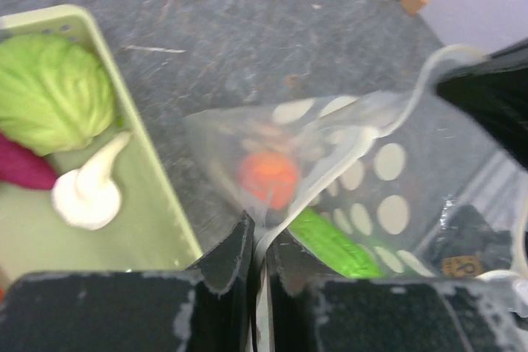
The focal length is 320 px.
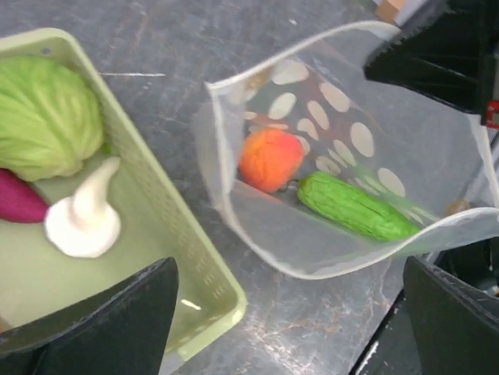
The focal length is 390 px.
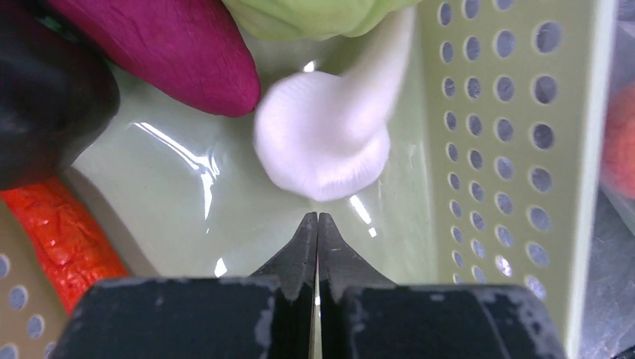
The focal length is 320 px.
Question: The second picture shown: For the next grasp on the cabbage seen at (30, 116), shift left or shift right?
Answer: Left.

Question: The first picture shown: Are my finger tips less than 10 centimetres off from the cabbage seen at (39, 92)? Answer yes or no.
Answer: No.

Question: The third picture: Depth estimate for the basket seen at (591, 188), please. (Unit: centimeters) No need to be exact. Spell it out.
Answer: Ten centimetres.

